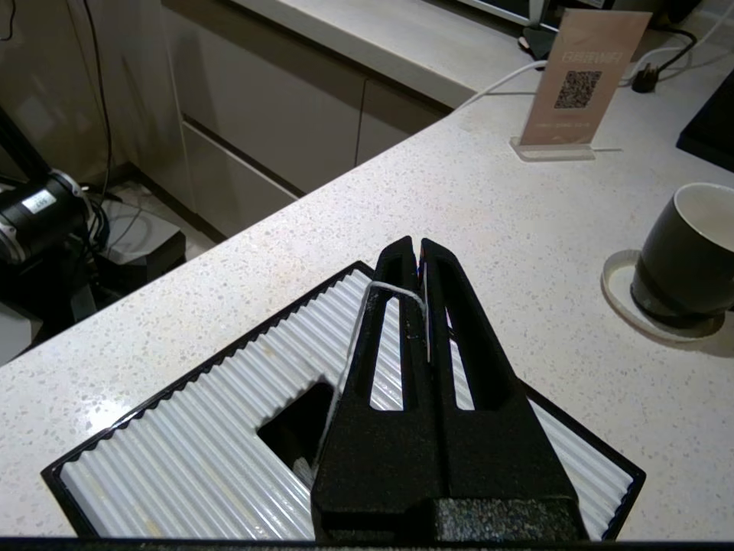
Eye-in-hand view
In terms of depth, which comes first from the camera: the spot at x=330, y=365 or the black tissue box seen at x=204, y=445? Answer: The black tissue box seen at x=204, y=445.
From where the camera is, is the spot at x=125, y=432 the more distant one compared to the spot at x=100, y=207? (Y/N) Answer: N.
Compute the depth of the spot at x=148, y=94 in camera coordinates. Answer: 136 centimetres.
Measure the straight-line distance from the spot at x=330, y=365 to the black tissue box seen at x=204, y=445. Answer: 5 centimetres.
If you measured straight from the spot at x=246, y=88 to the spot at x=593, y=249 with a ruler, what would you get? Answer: 84 centimetres.
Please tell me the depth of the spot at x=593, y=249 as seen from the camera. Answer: 48 centimetres.
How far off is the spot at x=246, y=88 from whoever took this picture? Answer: 106 centimetres.
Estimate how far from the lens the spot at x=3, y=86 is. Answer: 130 centimetres.
